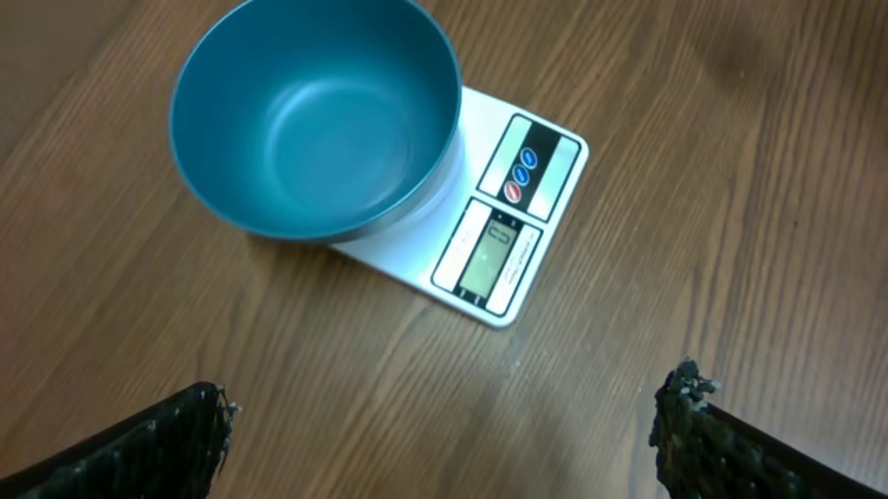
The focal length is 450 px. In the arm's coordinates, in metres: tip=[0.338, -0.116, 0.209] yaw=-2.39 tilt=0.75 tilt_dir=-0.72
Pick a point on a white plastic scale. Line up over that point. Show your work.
White plastic scale: pixel (464, 248)
Where the gripper would land: (472, 392)
Gap right in the picture ~ -0.004 m
Gap up in the picture ~ 0.094 m
Picture right, in the arm's axes = (cos(yaw), sin(yaw)) = (cos(-2.39), sin(-2.39)) = (-0.731, -0.683)
Picture up, in the arm's axes = (-sin(yaw), cos(yaw)) = (0.683, -0.731)
Move = gap right * picture right + gap up * picture up = -0.004 * (-0.731, -0.683) + 0.094 * (0.683, -0.731) = (0.067, -0.066) m
Goal = tip + move = (0.338, -0.116) + (0.067, -0.066) = (0.405, -0.182) m
Distance to move = sqrt(0.067**2 + (-0.066)**2) = 0.094 m
Lined up before the move (within 0.02 m)? 0.094 >= 0.02, so no
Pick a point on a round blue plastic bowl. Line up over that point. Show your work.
Round blue plastic bowl: pixel (315, 108)
Where the gripper would land: (472, 392)
Gap right in the picture ~ -0.108 m
Gap up in the picture ~ 0.192 m
Picture right, in the arm's axes = (cos(yaw), sin(yaw)) = (cos(-2.39), sin(-2.39)) = (-0.731, -0.683)
Picture up, in the arm's axes = (-sin(yaw), cos(yaw)) = (0.683, -0.731)
Move = gap right * picture right + gap up * picture up = -0.108 * (-0.731, -0.683) + 0.192 * (0.683, -0.731) = (0.210, -0.067) m
Goal = tip + move = (0.338, -0.116) + (0.210, -0.067) = (0.548, -0.183) m
Distance to move = sqrt(0.210**2 + (-0.067)**2) = 0.220 m
Lined up before the move (within 0.02 m)? 0.220 >= 0.02, so no
